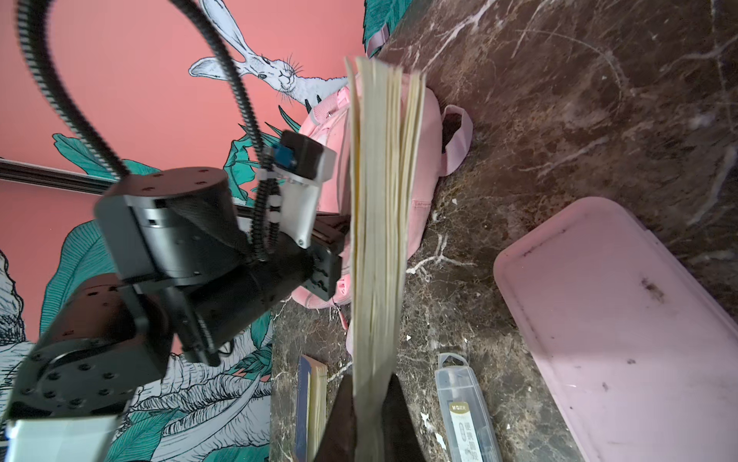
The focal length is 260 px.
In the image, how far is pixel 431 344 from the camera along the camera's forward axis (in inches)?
11.50

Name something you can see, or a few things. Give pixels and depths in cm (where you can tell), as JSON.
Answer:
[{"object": "cream pages", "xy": [379, 200]}, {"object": "flat pink pencil case", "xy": [619, 320], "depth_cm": 14.4}, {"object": "clear plastic case", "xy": [467, 412]}]

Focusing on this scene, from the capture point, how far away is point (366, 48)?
1.628ft

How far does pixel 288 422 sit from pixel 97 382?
0.574m

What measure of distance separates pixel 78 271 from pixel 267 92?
65.2 cm

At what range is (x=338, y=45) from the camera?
0.489 meters

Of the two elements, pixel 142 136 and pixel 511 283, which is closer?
pixel 511 283

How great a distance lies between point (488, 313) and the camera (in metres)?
0.239

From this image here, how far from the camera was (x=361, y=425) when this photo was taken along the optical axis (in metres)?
0.075

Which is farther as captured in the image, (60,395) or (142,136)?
(142,136)

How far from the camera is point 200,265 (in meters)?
0.167

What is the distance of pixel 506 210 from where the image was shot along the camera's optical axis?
237mm

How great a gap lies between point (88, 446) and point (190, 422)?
657mm

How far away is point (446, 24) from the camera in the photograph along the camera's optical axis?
12.95 inches

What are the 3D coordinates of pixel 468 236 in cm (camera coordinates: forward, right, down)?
(26.7, 10.5, -0.3)

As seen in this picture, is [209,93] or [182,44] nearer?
[182,44]

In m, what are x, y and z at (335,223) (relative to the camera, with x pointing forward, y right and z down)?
(0.284, -0.033, -0.016)
